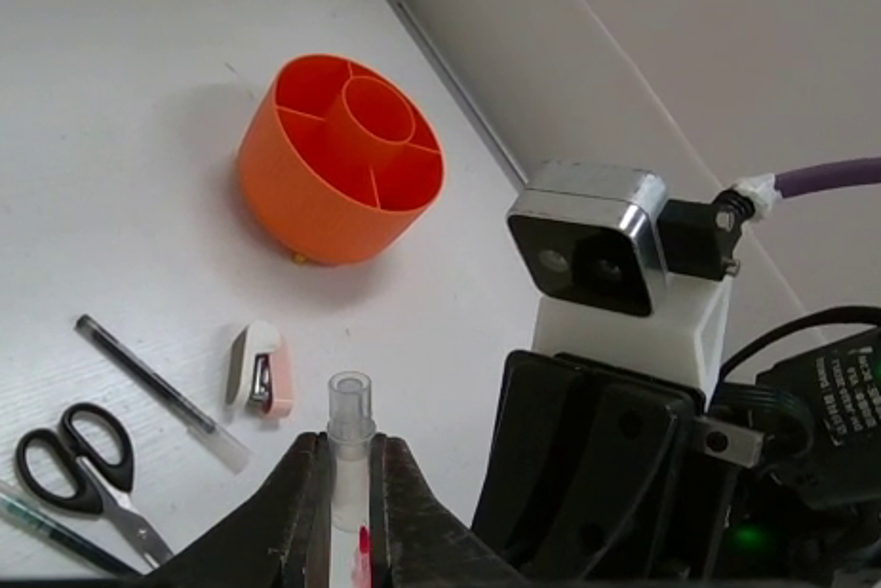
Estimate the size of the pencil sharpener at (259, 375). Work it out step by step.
Real size ≈ 6.3 cm
Opposite edges: (259, 322), (259, 413)
Size in pixels = 413 - 322 = 91 px
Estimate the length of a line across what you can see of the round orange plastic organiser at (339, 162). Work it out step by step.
Real size ≈ 14.3 cm
Opposite edges: (267, 226), (400, 93)
Size in pixels = √((400 - 267)² + (226 - 93)²) = 188 px
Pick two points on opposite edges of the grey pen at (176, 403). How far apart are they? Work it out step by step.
Real size ≈ 14.1 cm
Opposite edges: (80, 317), (245, 464)
Size in pixels = √((245 - 80)² + (464 - 317)²) = 221 px
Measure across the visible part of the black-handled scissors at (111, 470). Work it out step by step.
Real size ≈ 5.1 cm
Opposite edges: (85, 514), (130, 439)
Size in pixels = √((130 - 85)² + (514 - 439)²) = 87 px
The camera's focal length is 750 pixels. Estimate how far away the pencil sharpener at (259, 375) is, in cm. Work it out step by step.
Distance from the camera = focal length · real size / size in pixels = 750 · 6.3 / 91 = 51.9 cm
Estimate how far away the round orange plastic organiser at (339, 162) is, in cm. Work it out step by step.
Distance from the camera = focal length · real size / size in pixels = 750 · 14.3 / 188 = 57.0 cm
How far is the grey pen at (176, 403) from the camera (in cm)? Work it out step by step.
Distance from the camera = focal length · real size / size in pixels = 750 · 14.1 / 221 = 47.9 cm
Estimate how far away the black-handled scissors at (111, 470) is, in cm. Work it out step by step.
Distance from the camera = focal length · real size / size in pixels = 750 · 5.1 / 87 = 44.0 cm
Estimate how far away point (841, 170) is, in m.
0.201
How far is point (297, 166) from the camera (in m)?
0.514
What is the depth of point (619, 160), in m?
0.798
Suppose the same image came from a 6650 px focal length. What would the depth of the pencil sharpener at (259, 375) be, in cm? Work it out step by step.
Distance from the camera = focal length · real size / size in pixels = 6650 · 6.3 / 91 = 460.4 cm
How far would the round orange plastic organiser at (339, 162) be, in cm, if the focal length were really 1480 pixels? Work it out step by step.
Distance from the camera = focal length · real size / size in pixels = 1480 · 14.3 / 188 = 112.6 cm
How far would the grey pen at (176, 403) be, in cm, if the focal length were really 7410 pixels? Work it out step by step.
Distance from the camera = focal length · real size / size in pixels = 7410 · 14.1 / 221 = 472.8 cm
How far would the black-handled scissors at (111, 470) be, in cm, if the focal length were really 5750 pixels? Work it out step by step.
Distance from the camera = focal length · real size / size in pixels = 5750 · 5.1 / 87 = 337.1 cm
